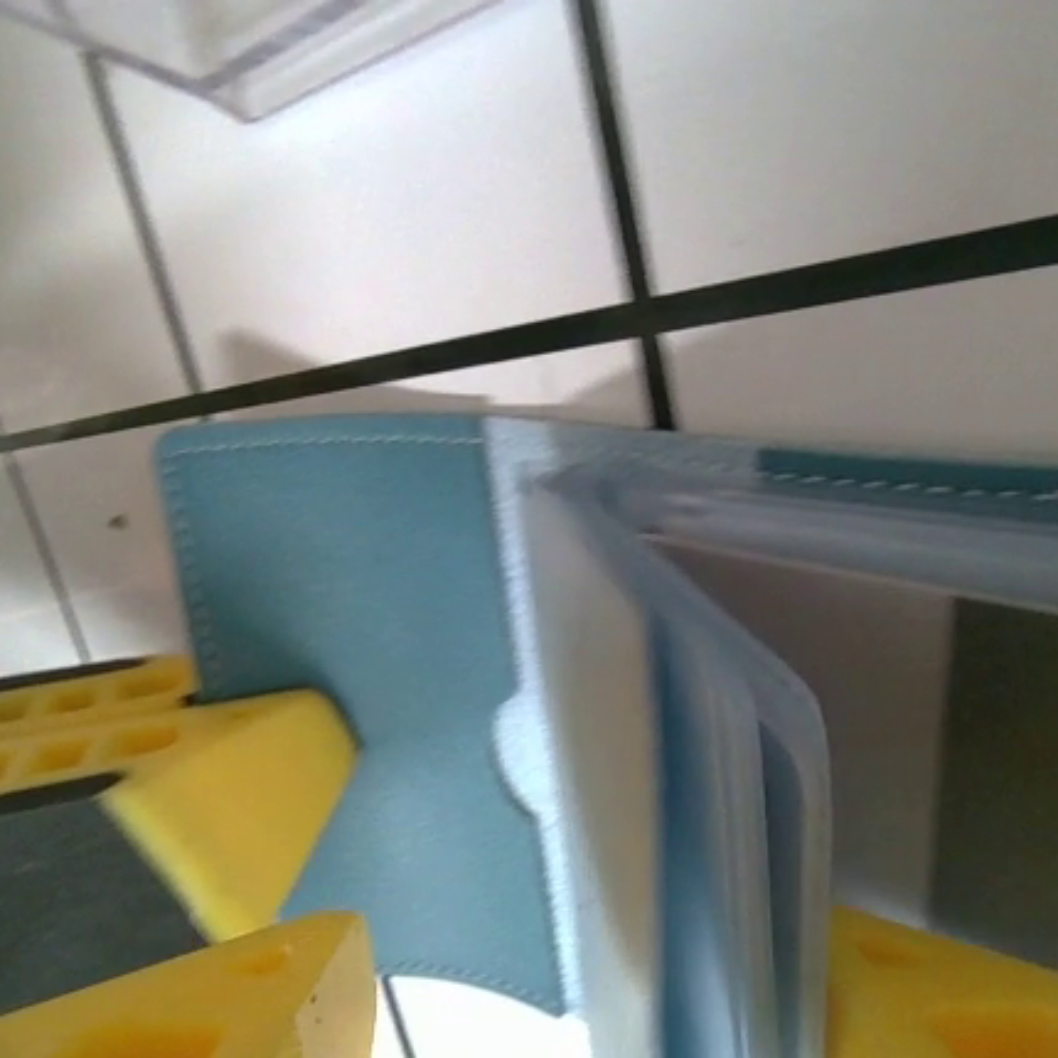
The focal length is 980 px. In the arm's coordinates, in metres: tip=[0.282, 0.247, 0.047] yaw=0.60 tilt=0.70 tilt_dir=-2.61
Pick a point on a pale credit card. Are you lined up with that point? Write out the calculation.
Pale credit card: at (872, 714)
Where the gripper would land, going straight down: (772, 776)
Gap right in the image ≈ 0.016 m
Gap up in the image ≈ 0.020 m
Image right, in the arm's axes = (cos(yaw), sin(yaw)) = (cos(0.60), sin(0.60)) = (0.825, 0.565)
Image up, in the arm's axes = (-sin(yaw), cos(yaw)) = (-0.565, 0.825)
Move = gap right × image right + gap up × image up = 0.016 × (0.825, 0.565) + 0.020 × (-0.565, 0.825) = (0.002, 0.026) m
Target = tip + move = (0.282, 0.247) + (0.002, 0.026) = (0.284, 0.273) m
Distance to move = √(0.002² + 0.026²) = 0.026 m
Lined up (within 0.02 m)? 0.026 ≥ 0.02, so no
